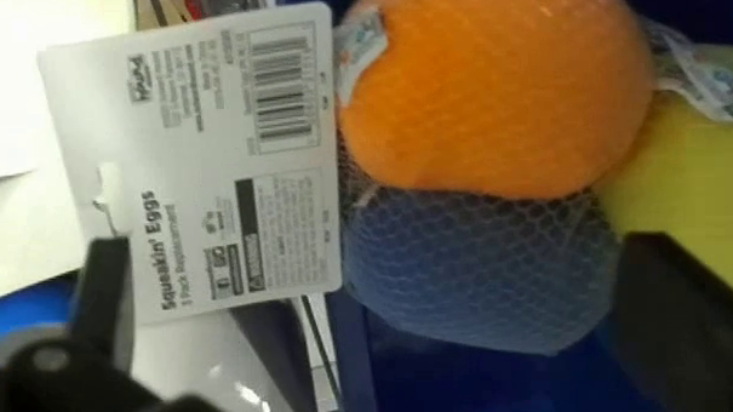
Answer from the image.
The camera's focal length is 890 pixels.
The z-distance from the camera to the surface at 68,262 is 12.8 inches.
The z-distance from the camera to the surface at 110,252 is 5.6 inches.
The z-distance from the camera to the surface at 74,356 is 4.4 inches.
